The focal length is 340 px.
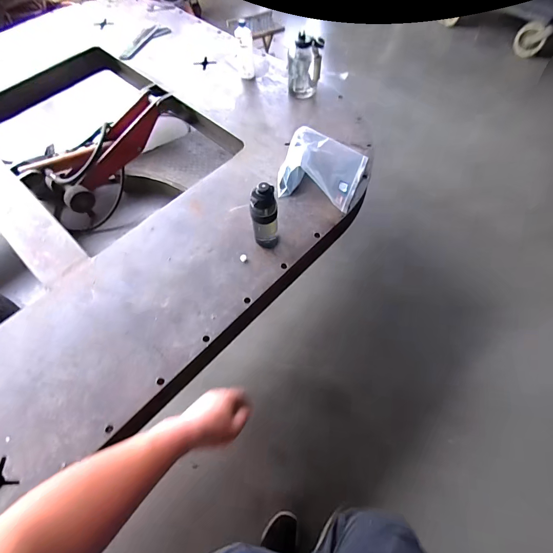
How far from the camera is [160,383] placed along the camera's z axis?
88.3cm

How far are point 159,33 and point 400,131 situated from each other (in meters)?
1.345

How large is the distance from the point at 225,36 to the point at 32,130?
1.049m

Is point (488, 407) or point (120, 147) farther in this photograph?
point (488, 407)

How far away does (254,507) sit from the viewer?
4.155 ft

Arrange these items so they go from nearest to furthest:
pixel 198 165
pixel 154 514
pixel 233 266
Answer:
1. pixel 233 266
2. pixel 154 514
3. pixel 198 165

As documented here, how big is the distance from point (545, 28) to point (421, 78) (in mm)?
693

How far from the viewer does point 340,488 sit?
138.6 cm

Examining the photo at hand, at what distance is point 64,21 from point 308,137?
149.0cm

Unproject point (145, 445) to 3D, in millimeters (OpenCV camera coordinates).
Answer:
(-156, 202, 401)

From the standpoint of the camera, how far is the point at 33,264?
1.059 m

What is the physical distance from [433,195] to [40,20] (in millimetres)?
2172

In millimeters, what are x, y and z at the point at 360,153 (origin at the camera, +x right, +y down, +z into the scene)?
(302, -444, 1206)

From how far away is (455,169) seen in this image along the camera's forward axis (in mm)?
1705

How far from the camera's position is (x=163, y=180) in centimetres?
178.2

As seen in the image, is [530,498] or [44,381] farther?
[530,498]

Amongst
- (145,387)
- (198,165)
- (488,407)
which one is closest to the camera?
(145,387)

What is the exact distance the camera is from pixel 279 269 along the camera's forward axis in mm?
1026

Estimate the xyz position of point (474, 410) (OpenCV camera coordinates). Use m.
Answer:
(0.917, 0.620, 1.550)

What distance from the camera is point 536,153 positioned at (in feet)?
5.213

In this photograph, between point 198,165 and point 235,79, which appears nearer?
point 235,79

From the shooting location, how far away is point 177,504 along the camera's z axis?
1219 millimetres

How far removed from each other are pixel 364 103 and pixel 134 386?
1935mm
